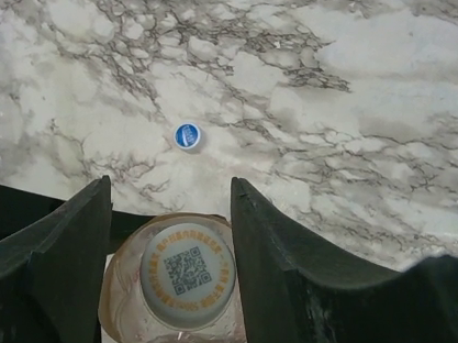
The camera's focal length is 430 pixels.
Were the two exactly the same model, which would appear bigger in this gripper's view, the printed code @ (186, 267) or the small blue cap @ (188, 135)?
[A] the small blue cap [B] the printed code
[B] the printed code
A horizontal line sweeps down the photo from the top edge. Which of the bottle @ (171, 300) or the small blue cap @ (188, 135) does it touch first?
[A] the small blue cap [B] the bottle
[A] the small blue cap
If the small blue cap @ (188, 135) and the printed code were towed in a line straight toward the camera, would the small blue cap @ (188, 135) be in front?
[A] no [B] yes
[A] no
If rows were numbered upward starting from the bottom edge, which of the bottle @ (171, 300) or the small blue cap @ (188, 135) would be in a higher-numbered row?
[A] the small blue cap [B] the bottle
[A] the small blue cap
